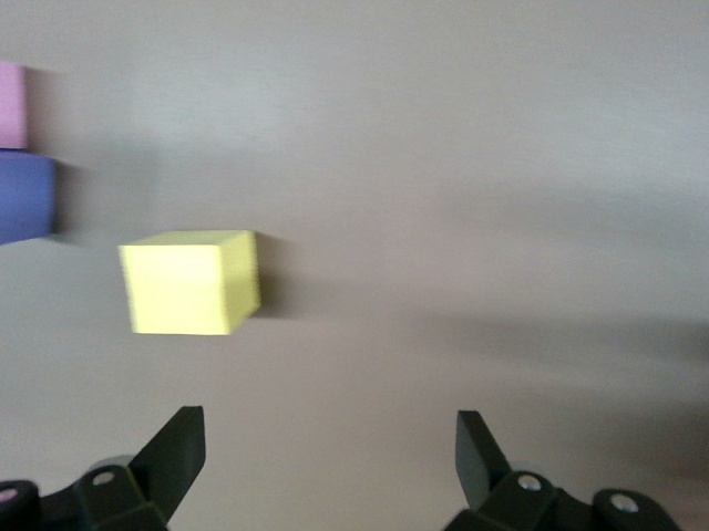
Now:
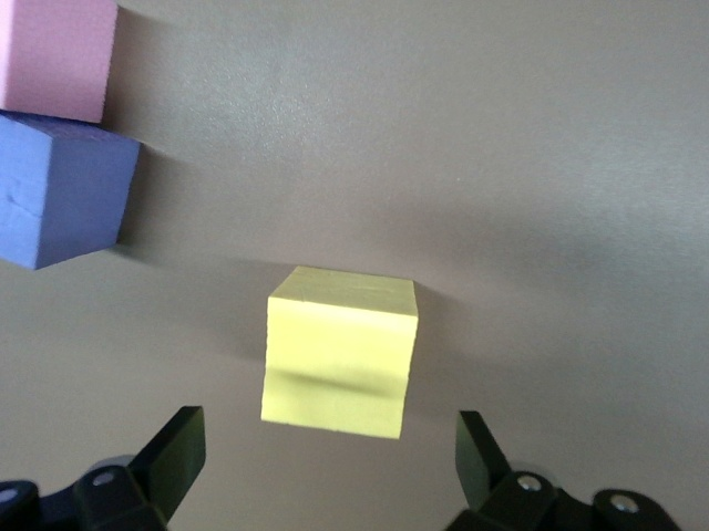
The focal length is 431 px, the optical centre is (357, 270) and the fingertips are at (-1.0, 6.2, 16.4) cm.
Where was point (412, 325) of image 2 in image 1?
[218, 251]
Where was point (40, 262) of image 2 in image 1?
out of view
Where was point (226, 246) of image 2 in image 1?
[124, 223]
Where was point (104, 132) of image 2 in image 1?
[24, 153]
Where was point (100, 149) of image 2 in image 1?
[14, 165]
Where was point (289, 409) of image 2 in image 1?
[153, 323]
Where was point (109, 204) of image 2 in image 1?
[35, 203]
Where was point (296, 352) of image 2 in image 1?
[148, 281]
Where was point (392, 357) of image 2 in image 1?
[208, 274]
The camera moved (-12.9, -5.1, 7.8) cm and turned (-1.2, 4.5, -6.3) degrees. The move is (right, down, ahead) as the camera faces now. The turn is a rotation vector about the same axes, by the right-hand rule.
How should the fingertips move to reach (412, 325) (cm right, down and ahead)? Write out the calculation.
In image 1: (218, 251)
Lens distortion: small
Without the rotation = (218, 251) rotated by (1.2, -4.5, 6.3) degrees = (183, 224)
Parallax in x = 183 - 412 = -229 px
Pixels from centre = 183 - 357 = -174 px
Depth = (focal length · move right - pixels from centre · move ahead) / parallax = (431 · (-12.9) - (-174) · 7.8) / (-229) = (-5559.9 - (-1357.2)) / (-229) = -4202.7 / (-229) = 18.4 cm
Right of the camera = (x - centre x) · depth / focal length = (412 - 357) · 18.4 / 431 = 2.3 cm
Down from the camera = (y - centre y) · depth / focal length = (325 - 270) · 18.4 / 431 = 2.3 cm
Offset = (right, down, depth) - fingertips = (2.3, 2.3, 18.4) - (-1.0, 6.2, 16.4) = (3.3, -3.9, 2.0) cm
Between the fingers? no
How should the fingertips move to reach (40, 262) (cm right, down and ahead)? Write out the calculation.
In image 1: out of view, so can't triangulate
Depth by eye ≈ 19.2 cm
Right of the camera ≈ -14.3 cm
Down from the camera ≈ -0.3 cm
Offset = (right, down, depth) - fingertips = (-14.3, -0.3, 19.2) - (-1.0, 6.2, 16.4) = (-13.3, -6.5, 2.8) cm
Between the fingers? no
